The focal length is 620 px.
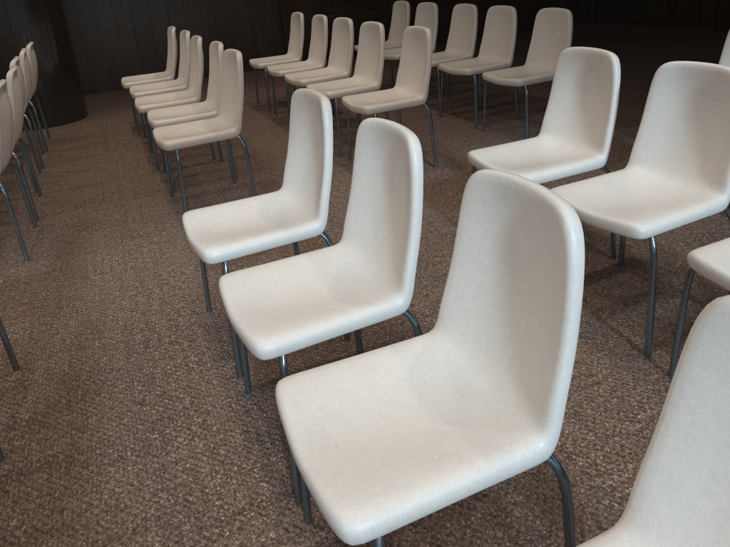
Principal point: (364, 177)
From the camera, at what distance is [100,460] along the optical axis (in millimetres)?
1852

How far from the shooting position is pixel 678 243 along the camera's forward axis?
9.37 ft

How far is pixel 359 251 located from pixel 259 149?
10.1ft

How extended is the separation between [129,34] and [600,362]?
24.2ft

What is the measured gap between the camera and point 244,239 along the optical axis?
212 cm

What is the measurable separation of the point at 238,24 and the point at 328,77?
3.91 metres

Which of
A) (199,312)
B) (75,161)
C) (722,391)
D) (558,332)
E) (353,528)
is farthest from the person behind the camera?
(75,161)

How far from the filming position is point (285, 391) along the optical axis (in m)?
1.35

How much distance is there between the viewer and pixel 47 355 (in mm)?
2397

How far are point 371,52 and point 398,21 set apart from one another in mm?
2145

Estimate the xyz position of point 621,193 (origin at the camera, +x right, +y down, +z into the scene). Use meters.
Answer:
(0.94, 0.06, 2.30)

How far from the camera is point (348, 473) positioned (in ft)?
3.70

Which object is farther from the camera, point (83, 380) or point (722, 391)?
point (83, 380)

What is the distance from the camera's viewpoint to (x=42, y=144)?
528cm

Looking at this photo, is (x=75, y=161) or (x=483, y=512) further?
(x=75, y=161)

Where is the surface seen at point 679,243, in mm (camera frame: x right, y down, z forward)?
(1442, 303, 2862)

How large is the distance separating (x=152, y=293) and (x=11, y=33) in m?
4.33

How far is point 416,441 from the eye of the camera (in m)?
1.20

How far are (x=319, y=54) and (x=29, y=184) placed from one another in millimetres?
2664

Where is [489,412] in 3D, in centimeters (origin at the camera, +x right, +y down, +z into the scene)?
(25, 47, 126)

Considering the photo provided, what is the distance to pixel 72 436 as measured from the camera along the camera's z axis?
196cm

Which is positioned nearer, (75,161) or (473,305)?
(473,305)

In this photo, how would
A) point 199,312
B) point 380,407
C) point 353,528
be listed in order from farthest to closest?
1. point 199,312
2. point 380,407
3. point 353,528
